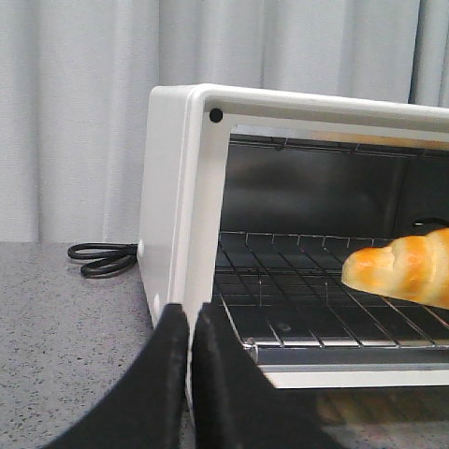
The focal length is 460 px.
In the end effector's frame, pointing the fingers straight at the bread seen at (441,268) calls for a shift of 6.2 in right and 2.7 in down.
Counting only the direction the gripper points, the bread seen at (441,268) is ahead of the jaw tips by 6.3 in.
